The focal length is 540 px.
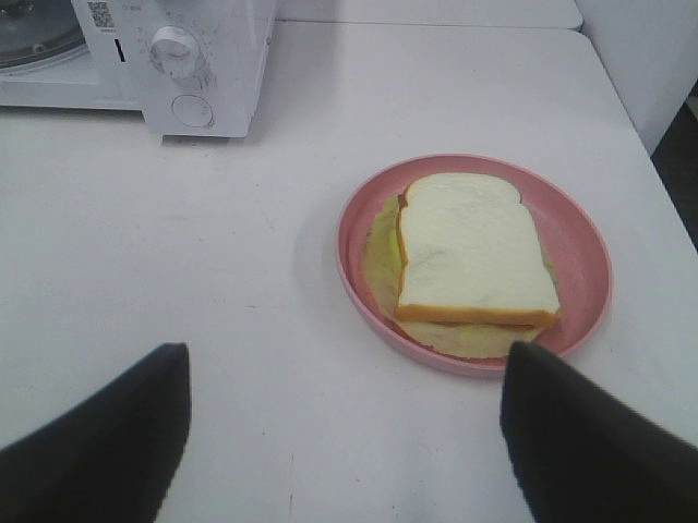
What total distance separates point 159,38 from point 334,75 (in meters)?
0.238

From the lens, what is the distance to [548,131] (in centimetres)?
56.8

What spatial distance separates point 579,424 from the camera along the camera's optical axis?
3.50 inches

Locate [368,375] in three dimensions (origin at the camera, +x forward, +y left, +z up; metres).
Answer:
(0.386, -0.014, -0.095)

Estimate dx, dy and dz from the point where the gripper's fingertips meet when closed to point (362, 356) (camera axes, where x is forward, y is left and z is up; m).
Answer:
(0.275, -0.010, -0.053)

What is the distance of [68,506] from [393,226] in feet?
1.219

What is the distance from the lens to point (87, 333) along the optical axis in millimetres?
402

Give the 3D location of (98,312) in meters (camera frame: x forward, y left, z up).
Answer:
(0.413, 0.188, -0.054)

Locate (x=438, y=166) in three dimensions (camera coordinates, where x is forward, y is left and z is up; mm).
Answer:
(492, -81, 68)

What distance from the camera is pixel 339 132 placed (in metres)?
0.556

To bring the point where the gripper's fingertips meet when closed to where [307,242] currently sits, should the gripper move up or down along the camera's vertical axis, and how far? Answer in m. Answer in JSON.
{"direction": "up", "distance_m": 0.030}

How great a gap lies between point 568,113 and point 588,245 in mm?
208

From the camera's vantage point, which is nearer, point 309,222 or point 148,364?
point 148,364

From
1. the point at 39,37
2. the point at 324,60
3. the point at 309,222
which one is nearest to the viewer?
the point at 309,222

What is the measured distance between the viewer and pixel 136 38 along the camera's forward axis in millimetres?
440

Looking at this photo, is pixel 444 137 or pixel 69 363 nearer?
pixel 69 363

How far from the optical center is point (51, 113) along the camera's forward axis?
55.8 centimetres

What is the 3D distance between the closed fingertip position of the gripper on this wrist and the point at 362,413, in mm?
263

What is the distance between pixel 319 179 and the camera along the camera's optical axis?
0.512 meters

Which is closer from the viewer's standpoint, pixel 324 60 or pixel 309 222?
pixel 309 222

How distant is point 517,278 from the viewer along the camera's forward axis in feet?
1.247

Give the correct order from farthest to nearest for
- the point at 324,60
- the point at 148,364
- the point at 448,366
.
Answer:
1. the point at 324,60
2. the point at 448,366
3. the point at 148,364

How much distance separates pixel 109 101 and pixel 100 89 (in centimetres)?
1.4

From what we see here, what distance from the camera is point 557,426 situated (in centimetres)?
9.6

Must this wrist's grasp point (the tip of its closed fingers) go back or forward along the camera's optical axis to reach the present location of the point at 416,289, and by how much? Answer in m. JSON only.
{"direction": "forward", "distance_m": 0.253}

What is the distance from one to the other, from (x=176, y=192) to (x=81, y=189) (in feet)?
0.276

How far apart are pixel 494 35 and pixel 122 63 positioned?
0.443 metres
